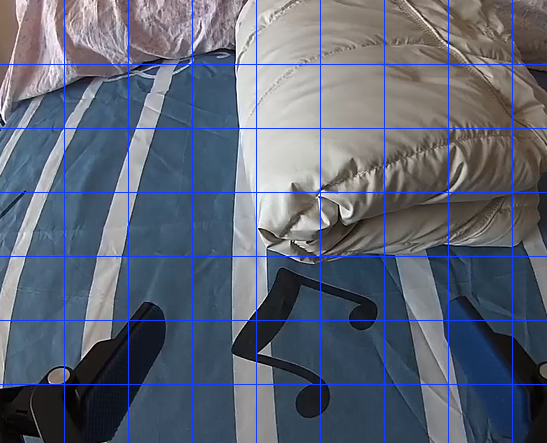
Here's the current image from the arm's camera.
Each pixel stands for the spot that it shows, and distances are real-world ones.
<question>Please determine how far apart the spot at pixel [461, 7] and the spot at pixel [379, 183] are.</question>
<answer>0.218 metres</answer>
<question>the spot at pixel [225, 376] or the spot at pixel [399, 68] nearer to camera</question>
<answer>the spot at pixel [399, 68]</answer>
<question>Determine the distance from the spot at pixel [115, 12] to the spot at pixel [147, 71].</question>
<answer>0.109 metres</answer>
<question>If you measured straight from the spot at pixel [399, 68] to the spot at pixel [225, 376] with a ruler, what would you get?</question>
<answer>0.239 metres</answer>
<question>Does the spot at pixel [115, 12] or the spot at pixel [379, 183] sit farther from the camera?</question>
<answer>the spot at pixel [115, 12]</answer>
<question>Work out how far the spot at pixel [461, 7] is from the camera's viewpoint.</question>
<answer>0.225 metres</answer>
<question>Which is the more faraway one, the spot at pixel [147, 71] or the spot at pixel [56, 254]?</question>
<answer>the spot at pixel [147, 71]</answer>
